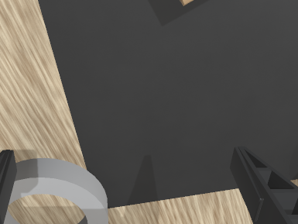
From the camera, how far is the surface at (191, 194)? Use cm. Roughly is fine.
35 centimeters.
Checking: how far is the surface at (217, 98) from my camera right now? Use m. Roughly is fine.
0.30 meters.
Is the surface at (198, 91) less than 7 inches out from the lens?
No.
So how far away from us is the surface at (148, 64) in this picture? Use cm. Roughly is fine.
28 centimeters.
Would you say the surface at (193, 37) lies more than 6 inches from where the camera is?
Yes.
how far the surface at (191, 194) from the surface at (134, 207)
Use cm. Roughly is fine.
5 centimeters.
